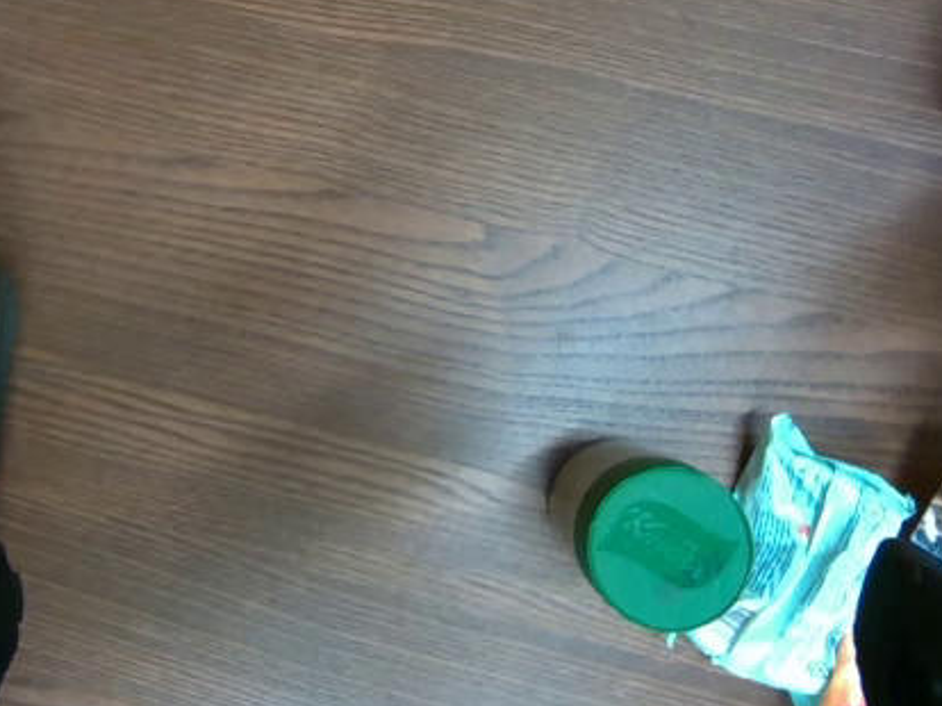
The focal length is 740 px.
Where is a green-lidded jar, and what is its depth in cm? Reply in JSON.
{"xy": [647, 515], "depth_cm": 29.3}
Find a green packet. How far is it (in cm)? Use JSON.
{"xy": [824, 509], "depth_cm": 33.6}
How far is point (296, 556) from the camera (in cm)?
37.9
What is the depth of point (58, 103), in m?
0.393
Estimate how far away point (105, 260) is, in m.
0.389
